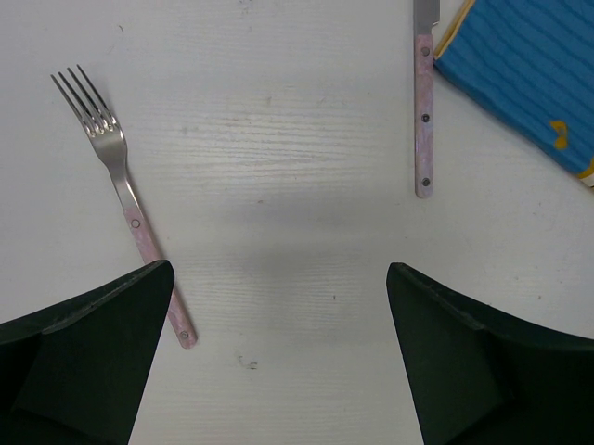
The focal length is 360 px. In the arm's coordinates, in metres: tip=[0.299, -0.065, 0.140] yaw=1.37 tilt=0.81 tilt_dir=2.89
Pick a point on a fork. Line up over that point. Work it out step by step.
Fork: at (133, 221)
Spot straight below the gripper: (279, 238)
Offset right in the image: about -0.107 m
Offset up in the image: about 0.013 m
Image right, in the arm's axes = (cos(yaw), sin(yaw)) = (cos(1.37), sin(1.37)) = (0.199, 0.980)
Image up, in the arm's axes = (-sin(yaw), cos(yaw)) = (-0.980, 0.199)
Move = offset right * image right + offset up * image up = -0.107 * (0.199, 0.980) + 0.013 * (-0.980, 0.199) = (-0.034, -0.102) m
New position = tip + move = (0.299, -0.065) + (-0.034, -0.102) = (0.265, -0.167) m
Distance to move = sqrt((-0.034)^2 + (-0.102)^2) = 0.108 m
Lined up to begin with (within 0.02 m)? 0.108 >= 0.02, so no
